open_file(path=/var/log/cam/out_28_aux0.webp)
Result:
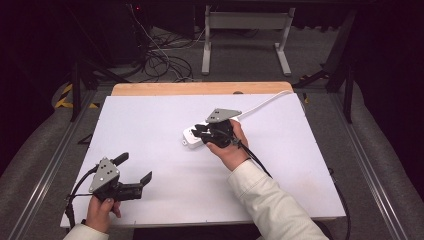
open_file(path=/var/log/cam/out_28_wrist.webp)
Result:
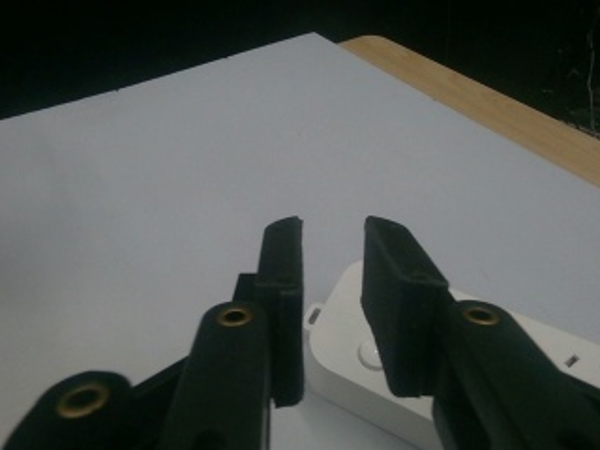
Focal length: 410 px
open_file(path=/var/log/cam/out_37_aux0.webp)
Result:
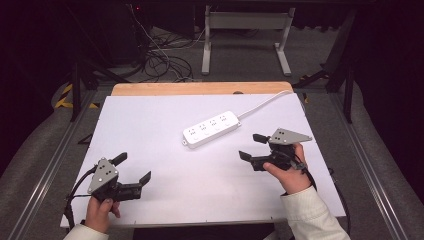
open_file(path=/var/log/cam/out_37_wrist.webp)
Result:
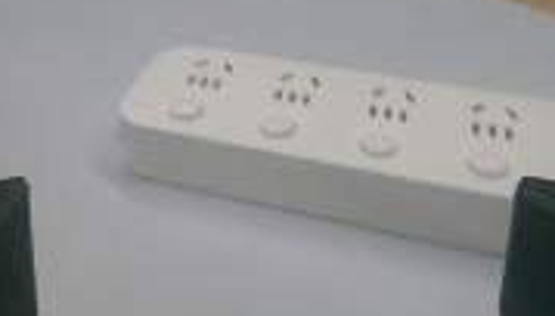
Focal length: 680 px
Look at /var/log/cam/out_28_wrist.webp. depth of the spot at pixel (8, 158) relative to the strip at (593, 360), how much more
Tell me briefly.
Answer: My estimate is 14.6 cm.
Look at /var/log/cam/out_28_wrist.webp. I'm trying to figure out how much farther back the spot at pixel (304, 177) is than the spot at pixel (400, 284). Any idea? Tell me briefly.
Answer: Close to 24.0 cm.
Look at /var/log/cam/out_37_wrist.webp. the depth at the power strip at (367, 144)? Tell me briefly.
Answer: Close to 27.6 cm.
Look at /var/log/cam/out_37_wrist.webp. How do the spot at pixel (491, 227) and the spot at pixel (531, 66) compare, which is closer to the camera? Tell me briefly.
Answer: The spot at pixel (491, 227) is nearer.
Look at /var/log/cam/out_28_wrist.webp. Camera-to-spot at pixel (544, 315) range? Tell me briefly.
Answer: Somewhere near 23.2 cm.
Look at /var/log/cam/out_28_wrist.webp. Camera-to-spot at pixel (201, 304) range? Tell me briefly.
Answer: It's about 23.3 cm away.
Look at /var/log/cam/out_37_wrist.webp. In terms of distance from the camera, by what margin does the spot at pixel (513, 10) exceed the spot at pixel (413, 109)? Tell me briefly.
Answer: Estimated 12.8 cm.
